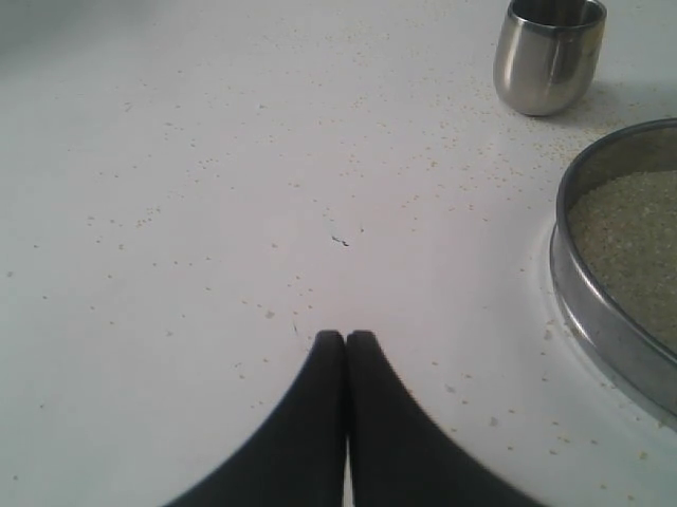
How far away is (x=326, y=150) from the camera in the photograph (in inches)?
15.88

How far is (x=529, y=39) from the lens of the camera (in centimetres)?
37.1

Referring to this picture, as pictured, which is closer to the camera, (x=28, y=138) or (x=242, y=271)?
(x=242, y=271)

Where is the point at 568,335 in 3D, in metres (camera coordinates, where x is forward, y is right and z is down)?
(0.273, 0.121, 0.055)

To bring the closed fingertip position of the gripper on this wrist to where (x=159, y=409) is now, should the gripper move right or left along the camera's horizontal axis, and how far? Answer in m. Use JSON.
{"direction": "left", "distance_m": 0.088}

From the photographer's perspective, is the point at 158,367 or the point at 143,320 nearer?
the point at 158,367

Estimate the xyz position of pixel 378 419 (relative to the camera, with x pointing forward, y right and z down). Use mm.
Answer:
(80, 6, 29)

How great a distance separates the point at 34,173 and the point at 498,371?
1.182 feet

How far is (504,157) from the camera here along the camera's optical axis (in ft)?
1.259

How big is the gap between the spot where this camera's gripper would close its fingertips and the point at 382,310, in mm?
174

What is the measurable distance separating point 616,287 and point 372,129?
21.5 centimetres

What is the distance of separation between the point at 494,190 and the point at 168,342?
23.0cm

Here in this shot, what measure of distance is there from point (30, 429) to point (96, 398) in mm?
31

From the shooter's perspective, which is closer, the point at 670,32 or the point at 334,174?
the point at 334,174

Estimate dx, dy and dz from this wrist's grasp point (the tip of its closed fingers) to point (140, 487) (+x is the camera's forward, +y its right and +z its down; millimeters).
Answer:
(111, -88, 81)

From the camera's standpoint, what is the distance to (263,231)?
1.120 feet

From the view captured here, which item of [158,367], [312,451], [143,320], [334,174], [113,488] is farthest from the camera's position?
[334,174]

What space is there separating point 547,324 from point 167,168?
28.6 centimetres

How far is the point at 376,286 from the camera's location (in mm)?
303

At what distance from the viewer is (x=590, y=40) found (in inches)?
14.32

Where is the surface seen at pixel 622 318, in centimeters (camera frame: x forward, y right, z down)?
(22.3, 12.1, 3.8)

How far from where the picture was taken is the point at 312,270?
0.314 m

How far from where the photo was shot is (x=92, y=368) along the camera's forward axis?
0.902 feet

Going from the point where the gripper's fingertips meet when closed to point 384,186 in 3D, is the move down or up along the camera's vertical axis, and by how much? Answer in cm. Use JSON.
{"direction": "up", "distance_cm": 6.3}

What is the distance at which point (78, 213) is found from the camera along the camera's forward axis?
1.197 ft

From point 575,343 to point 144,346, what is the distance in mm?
227

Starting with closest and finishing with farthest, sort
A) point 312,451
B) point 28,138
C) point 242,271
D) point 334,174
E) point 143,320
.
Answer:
point 312,451 < point 143,320 < point 242,271 < point 334,174 < point 28,138
